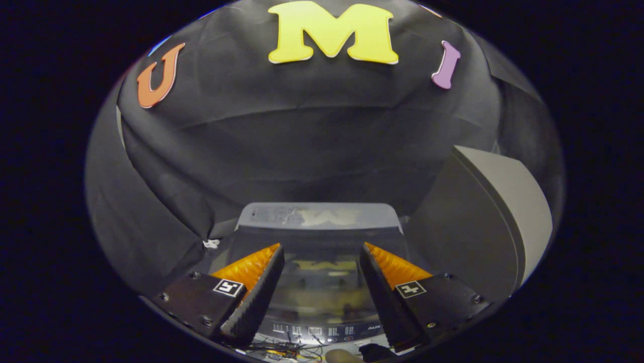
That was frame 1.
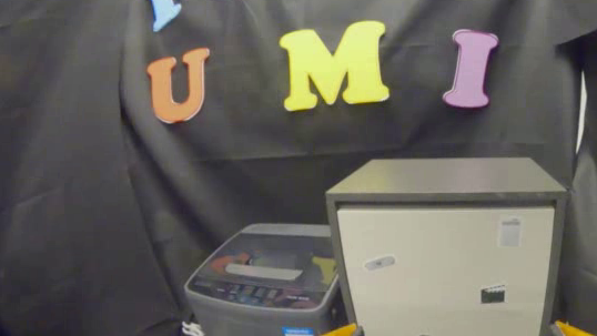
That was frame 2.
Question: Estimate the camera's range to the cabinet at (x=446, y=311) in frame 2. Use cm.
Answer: 53.2 centimetres

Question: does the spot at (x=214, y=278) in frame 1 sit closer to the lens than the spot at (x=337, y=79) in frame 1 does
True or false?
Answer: True

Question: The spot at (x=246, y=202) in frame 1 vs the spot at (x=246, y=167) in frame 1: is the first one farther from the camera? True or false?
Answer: True

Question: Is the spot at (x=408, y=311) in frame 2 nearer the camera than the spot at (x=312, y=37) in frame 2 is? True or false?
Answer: True

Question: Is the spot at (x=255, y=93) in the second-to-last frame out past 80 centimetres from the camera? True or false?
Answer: False

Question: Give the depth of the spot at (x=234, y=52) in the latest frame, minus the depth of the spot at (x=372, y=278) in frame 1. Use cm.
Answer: 116.9 centimetres

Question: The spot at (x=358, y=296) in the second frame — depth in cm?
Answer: 58.3 centimetres

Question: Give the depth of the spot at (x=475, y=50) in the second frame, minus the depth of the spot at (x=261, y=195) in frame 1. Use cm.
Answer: 26.4 centimetres

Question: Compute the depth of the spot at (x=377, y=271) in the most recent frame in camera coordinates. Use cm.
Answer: 56.0 centimetres

